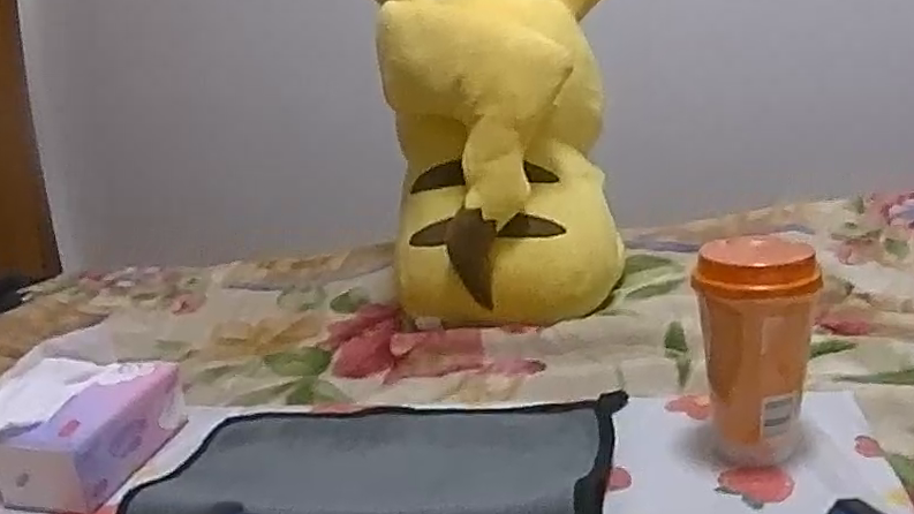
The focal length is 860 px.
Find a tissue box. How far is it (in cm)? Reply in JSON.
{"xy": [62, 465], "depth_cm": 51.5}
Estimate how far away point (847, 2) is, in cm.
170.4
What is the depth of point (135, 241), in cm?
200.0
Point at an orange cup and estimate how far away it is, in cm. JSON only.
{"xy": [754, 287], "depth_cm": 49.4}
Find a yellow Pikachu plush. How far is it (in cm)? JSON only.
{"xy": [491, 80], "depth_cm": 79.3}
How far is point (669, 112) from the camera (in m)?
1.81
